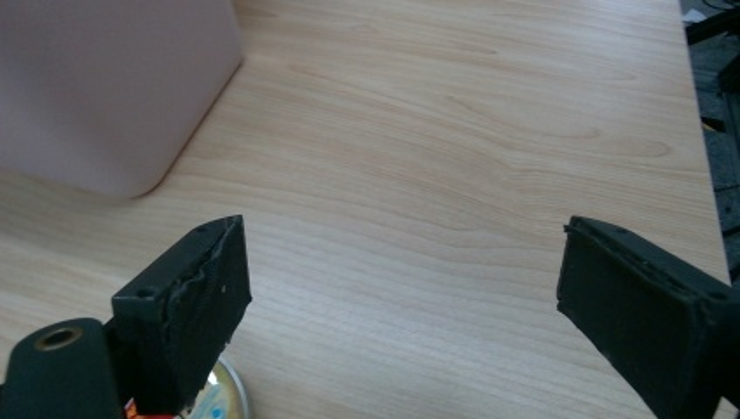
the spot at pixel (623, 39) camera distance (mm) ... 287
measured distance the spot at pixel (482, 358) to the spot at pixel (404, 68) (mm) ... 197
the spot at pixel (130, 116) camera distance (mm) ... 190
more distant of the spot at pixel (250, 213) / the spot at pixel (404, 68) ... spot at pixel (404, 68)
the spot at pixel (409, 86) depth estimate (mm) ... 262
